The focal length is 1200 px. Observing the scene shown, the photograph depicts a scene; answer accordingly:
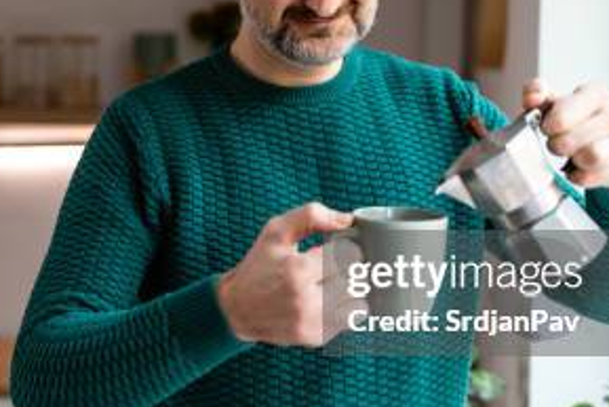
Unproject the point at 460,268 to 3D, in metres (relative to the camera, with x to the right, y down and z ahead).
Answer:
(0.12, 0.05, 0.98)

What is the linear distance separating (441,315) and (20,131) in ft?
8.38

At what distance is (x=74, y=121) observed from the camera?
3.29 m

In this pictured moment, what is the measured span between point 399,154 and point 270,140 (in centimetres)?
12

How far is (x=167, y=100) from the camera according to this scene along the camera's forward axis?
1112 millimetres

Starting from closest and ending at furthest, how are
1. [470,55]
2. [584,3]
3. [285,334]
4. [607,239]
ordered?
[285,334] < [607,239] < [584,3] < [470,55]

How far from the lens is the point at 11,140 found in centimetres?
343

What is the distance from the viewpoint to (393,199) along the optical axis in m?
1.10

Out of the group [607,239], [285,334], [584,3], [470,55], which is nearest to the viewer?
[285,334]

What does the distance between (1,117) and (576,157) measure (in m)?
2.58

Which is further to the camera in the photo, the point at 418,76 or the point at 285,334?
the point at 418,76

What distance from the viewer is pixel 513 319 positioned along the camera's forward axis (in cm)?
110

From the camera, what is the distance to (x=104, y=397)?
3.08 feet

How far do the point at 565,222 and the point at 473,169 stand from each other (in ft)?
0.52

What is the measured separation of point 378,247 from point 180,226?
0.87 feet

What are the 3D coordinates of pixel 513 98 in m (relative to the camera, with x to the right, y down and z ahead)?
(0.36, -0.18, 2.12)

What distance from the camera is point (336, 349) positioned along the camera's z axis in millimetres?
1034

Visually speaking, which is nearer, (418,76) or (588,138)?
(588,138)

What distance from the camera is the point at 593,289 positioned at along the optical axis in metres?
1.10

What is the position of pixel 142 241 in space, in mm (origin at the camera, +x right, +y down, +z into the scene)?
(-142, 33, 1053)

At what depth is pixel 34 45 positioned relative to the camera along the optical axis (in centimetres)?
350

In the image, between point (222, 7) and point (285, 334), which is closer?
point (285, 334)

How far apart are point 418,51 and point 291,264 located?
2.72 metres
